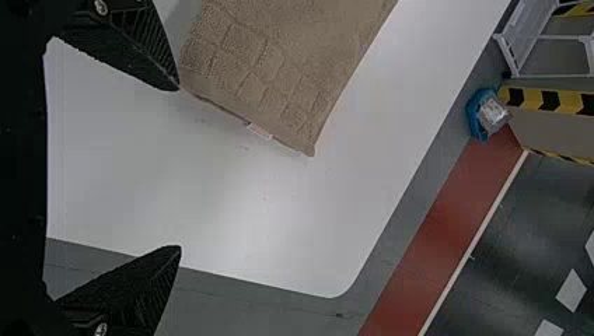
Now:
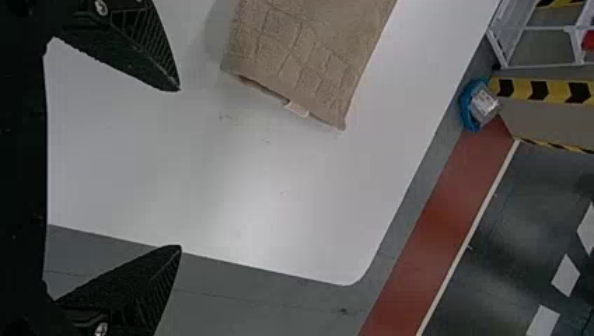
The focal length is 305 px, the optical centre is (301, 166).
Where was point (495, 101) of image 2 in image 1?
[504, 110]
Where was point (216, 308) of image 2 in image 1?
[210, 307]
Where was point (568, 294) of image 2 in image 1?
[573, 310]
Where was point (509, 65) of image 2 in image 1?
[520, 73]
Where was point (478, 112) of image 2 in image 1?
[486, 121]
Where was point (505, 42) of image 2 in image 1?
[517, 50]
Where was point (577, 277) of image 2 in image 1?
[584, 293]
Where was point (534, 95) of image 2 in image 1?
[544, 106]
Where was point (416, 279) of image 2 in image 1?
[416, 287]
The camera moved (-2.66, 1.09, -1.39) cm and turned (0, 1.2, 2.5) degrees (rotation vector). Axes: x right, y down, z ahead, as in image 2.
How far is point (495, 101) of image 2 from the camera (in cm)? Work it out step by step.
Match in image 1: (504, 110)
Lens distortion: small
Corrected for the turn = (504, 110) rotated by (0, -1.2, -2.5) degrees = (492, 102)
Parallax in x = 492 - 495 = -3 px, too small to triangulate
Estimated depth ≈ 190.2 cm
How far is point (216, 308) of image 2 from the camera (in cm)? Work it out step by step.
Match in image 1: (210, 307)
Lens distortion: small
Corrected for the turn = (210, 307) rotated by (0, -1.2, -2.5) degrees = (209, 312)
Parallax in x = 209 - 216 = -7 px, too small to triangulate
Estimated depth ≈ 136.1 cm
